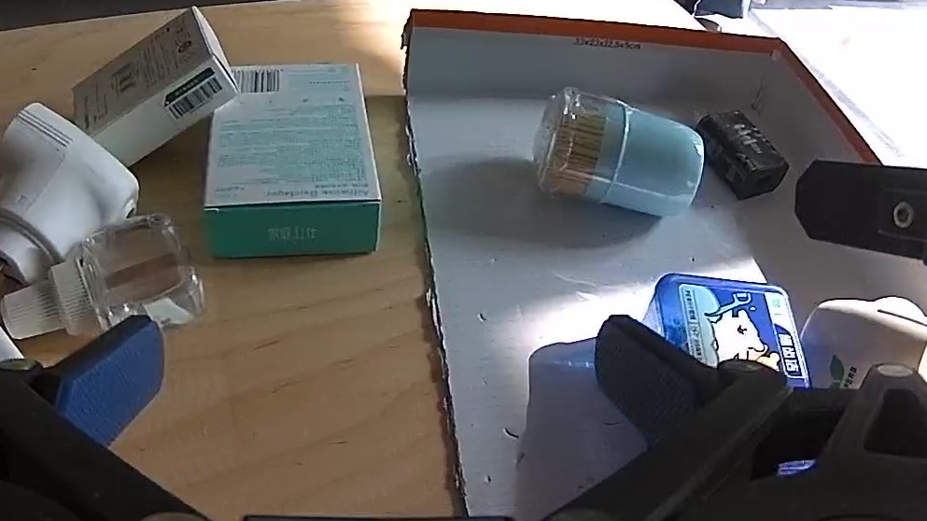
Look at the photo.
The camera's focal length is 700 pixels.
(1) Relative to the teal carton seen at (290,161), which way is the shallow cardboard tray seen at (608,67) in the photo: right or left?
Solution: right
(2) Which way must the white carton seen at (156,81) move to reach the pale blue toothpick jar, left or right?
Solution: right
(3) Would the robot find the pale blue toothpick jar narrow enough for its fingers, which open to 10 cm? True or false?
Solution: true
